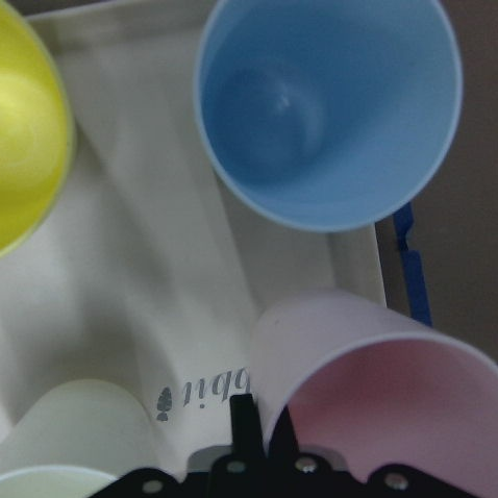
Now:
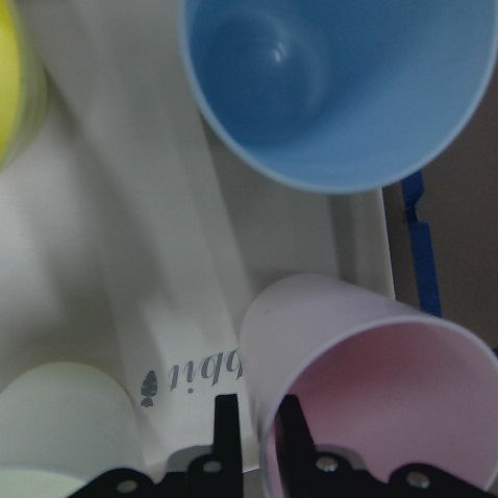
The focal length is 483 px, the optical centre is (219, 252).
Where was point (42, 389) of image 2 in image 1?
[70, 402]
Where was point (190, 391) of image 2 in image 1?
[201, 406]
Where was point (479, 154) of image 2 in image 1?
[464, 188]
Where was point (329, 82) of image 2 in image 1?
[324, 128]
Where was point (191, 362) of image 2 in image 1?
[202, 379]
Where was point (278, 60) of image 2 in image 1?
[279, 108]
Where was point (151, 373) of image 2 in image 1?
[166, 389]
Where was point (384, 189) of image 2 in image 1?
[377, 223]
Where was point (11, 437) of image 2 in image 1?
[48, 442]
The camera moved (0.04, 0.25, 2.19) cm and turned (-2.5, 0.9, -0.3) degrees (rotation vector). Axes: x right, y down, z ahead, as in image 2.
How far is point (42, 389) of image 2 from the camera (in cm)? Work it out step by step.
In image 1: (70, 402)
Lens distortion: small
Corrected for the turn = (70, 402) rotated by (2.5, -0.9, 0.3) degrees = (63, 379)
Shift in x = 63 − 42 = 21 px
Pixels from centre = 63 − 219 = -156 px
Depth = (focal length × move right − pixels from centre × move ahead) ÷ shift = (483 × 0.04 − (-156) × 2.19) ÷ 21 = (19.32 − (-341.64)) ÷ 21 = 360.96 ÷ 21 = 17.2 cm
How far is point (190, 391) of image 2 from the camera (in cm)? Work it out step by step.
In image 1: (201, 406)
Lens distortion: small
Corrected for the turn = (201, 406) rotated by (2.5, -0.9, 0.3) degrees = (193, 383)
Shift in y = 383 − 391 = -8 px, too small to triangulate
Depth by eye ≈ 21.6 cm
